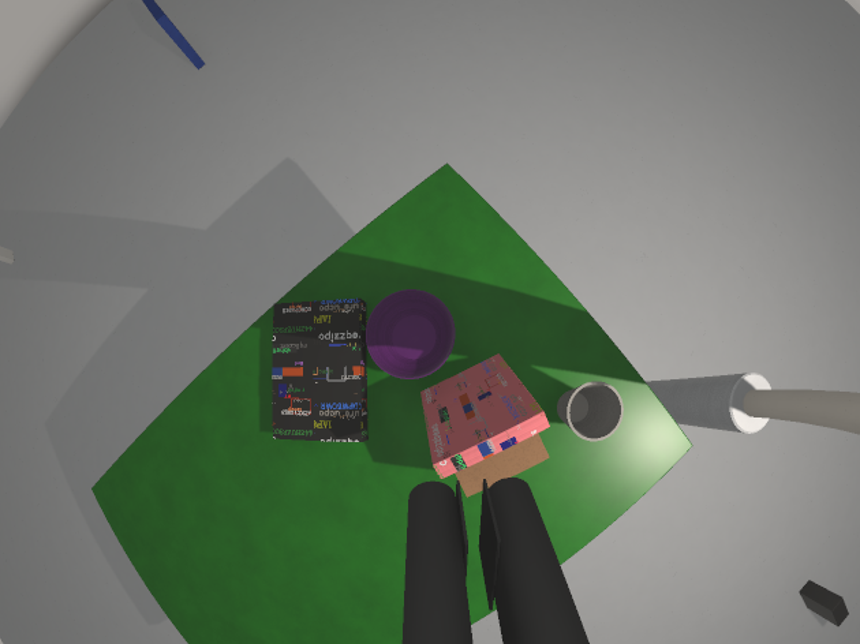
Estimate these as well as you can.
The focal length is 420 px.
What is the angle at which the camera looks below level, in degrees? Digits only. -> 79
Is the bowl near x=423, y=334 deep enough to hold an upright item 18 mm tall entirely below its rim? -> yes
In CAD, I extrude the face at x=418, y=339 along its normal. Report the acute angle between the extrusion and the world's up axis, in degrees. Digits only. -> 0
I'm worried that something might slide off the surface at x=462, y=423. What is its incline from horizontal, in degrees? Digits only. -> 64
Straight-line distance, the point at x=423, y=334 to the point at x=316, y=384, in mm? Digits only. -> 159
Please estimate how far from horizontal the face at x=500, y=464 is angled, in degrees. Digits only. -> 0
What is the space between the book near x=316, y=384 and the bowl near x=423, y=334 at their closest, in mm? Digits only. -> 11
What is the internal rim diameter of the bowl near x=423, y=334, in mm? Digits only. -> 112
